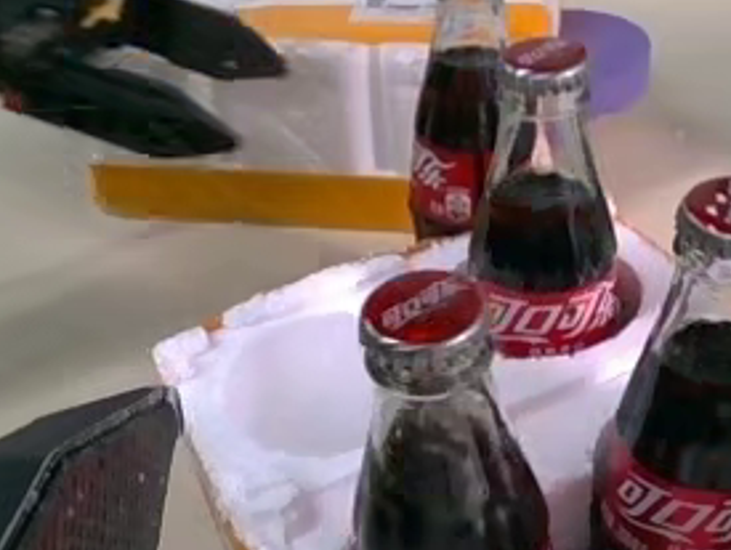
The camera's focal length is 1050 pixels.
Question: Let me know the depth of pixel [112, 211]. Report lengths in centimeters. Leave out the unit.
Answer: 61.1

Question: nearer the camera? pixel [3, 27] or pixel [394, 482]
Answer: pixel [394, 482]

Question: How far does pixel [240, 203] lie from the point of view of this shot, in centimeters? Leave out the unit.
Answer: 58.6

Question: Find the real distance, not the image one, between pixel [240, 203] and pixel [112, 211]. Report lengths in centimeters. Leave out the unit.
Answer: 8.0

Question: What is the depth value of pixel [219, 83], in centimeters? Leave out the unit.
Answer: 53.5

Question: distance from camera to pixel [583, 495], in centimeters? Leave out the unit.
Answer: 29.0

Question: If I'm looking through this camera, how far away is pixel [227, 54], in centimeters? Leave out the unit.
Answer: 48.4

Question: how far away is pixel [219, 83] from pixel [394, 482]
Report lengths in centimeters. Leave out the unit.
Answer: 34.1

